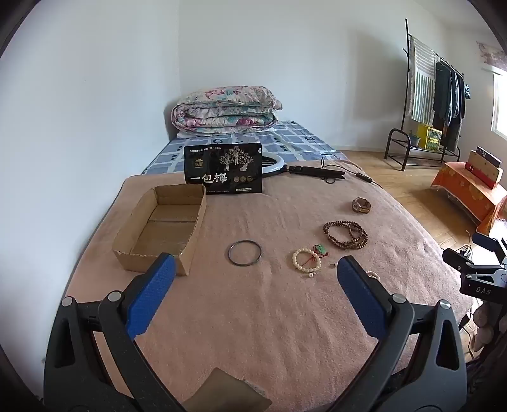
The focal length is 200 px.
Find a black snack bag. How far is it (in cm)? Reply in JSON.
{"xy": [224, 168], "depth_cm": 57.2}
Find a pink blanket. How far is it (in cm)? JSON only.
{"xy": [284, 331], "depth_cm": 25.6}
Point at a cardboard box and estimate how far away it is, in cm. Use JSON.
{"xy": [166, 219], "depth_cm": 48.2}
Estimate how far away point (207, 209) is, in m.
0.530
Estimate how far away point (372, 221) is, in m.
0.469
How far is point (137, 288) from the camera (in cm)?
7.3
